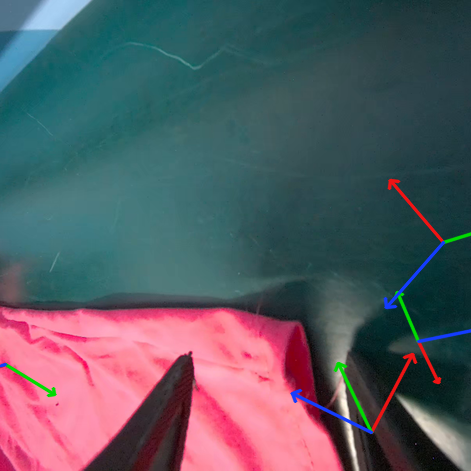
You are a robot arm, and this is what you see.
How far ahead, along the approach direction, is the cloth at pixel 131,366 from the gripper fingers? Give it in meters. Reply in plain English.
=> About 0.042 metres along the axis.
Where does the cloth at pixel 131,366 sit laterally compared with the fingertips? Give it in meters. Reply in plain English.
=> I'd say 0.075 metres left.
